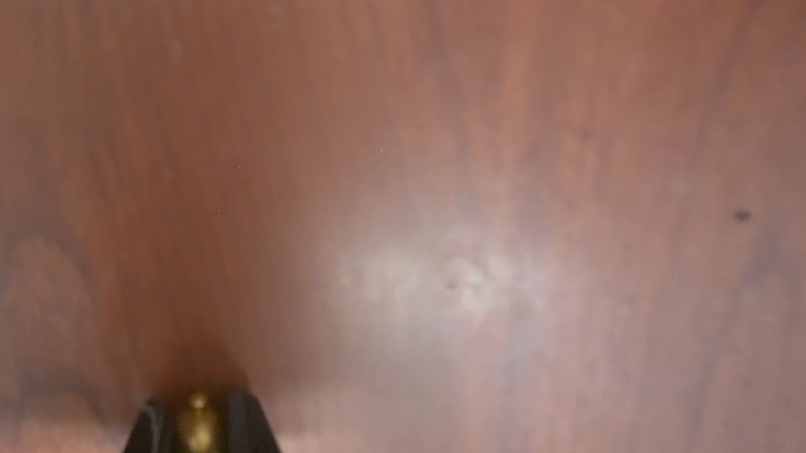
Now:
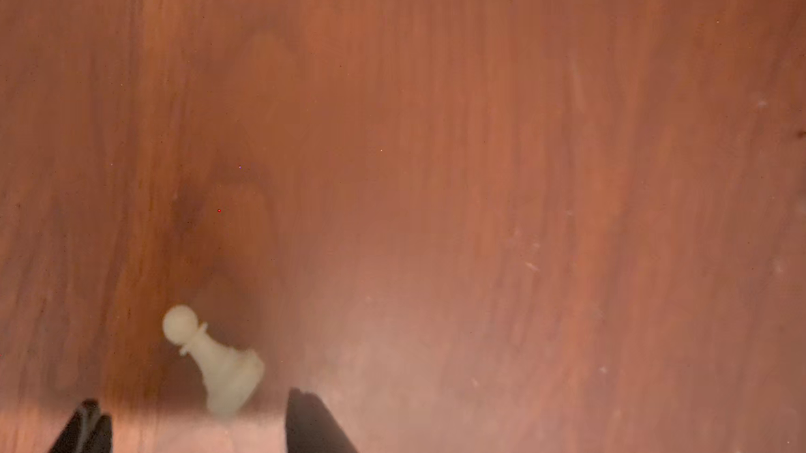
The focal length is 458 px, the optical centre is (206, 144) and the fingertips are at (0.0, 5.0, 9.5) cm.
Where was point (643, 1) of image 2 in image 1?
[499, 97]
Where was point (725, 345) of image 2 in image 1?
out of view
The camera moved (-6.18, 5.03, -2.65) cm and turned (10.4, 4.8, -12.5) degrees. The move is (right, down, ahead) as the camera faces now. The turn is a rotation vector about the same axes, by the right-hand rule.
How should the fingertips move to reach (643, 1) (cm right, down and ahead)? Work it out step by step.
Same point in image 1: (499, 97)
Lens distortion: small
Without the rotation = (499, 97) rotated by (-10.4, -4.8, 12.5) degrees = (445, 238)
Shift in y = 238 - 1 = 237 px
Pixels from centre = 238 - 144 = 94 px
Depth = (focal length * move down - pixels from centre * move ahead) / shift = (458 * 5.03 - 94 * (-2.65)) / 237 = (2303.74 - (-249.1)) / 237 = 2552.84 / 237 = 10.8 cm
Right of the camera ≈ 10.4 cm
Down from the camera ≈ -3.2 cm
Offset = (right, down, depth) - fingertips = (10.4, -3.2, 10.8) - (0.0, 5.0, 9.5) = (10.4, -8.2, 1.3) cm
Between the fingers? no
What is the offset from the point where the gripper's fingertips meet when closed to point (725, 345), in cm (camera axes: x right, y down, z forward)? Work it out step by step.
Same point in image 1: out of view, so can't triangulate
Depth by eye ≈ 11.7 cm
Right of the camera ≈ 13.4 cm
Down from the camera ≈ 4.8 cm
Offset = (right, down, depth) - fingertips = (13.4, 4.8, 11.7) - (0.0, 5.0, 9.5) = (13.4, -0.2, 2.2) cm
Between the fingers? no
